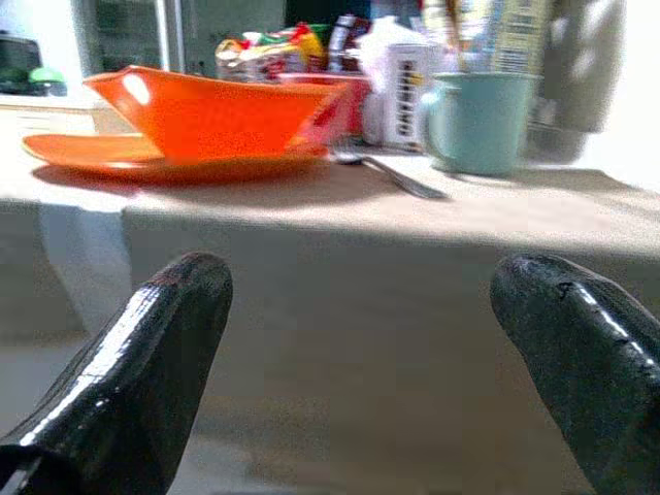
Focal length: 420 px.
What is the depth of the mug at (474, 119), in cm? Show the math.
Real size ~ 9.0 cm
Edges: (419, 111), (526, 128)
Size in pixels = sqrt((526 - 419)**2 + (128 - 111)**2) = 108 px
Depth = focal length * real size / size in pixels = 420 * 9.0 / 108 = 35.0 cm
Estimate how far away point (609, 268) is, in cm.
17.9
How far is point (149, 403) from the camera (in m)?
0.060
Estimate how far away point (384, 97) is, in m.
0.477
